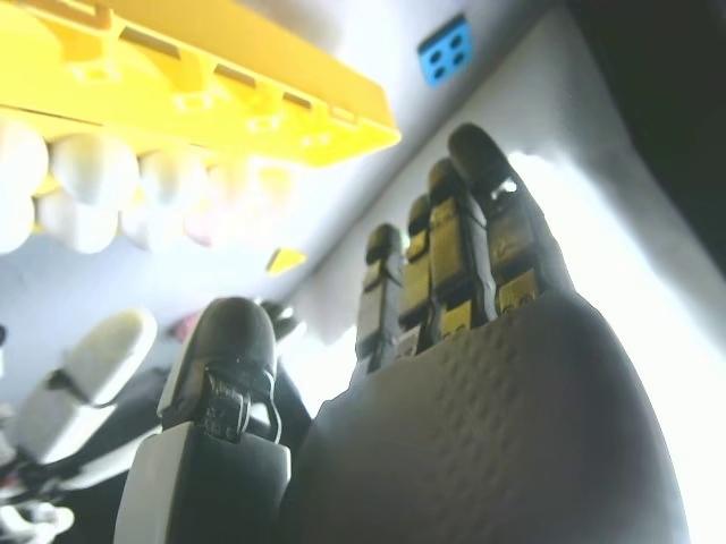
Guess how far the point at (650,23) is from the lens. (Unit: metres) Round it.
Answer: 0.32 metres.
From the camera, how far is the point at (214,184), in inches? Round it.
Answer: 10 inches.
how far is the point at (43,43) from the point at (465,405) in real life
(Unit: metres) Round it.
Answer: 0.22 metres.
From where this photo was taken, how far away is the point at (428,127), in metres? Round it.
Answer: 0.40 metres.
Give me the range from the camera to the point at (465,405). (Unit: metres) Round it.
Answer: 0.07 metres.
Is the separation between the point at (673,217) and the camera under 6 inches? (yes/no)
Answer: No.
